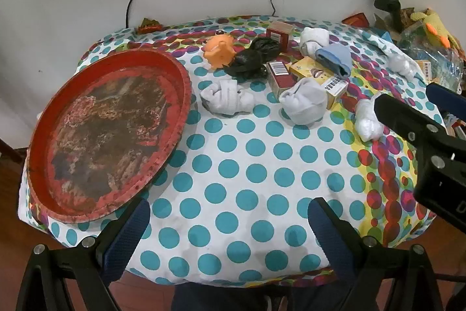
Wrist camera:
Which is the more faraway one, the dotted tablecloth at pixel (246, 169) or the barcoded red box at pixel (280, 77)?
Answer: The more distant is the barcoded red box.
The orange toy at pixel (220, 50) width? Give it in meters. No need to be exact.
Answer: Roughly 0.05m.
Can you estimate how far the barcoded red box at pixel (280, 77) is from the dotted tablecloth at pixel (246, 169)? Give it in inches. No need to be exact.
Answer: My estimate is 6in.
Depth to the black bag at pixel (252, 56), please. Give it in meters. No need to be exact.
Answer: Its depth is about 0.30m.
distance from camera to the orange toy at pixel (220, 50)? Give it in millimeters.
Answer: Around 292mm.
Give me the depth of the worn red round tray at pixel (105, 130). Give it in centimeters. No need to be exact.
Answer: It's 28cm away.
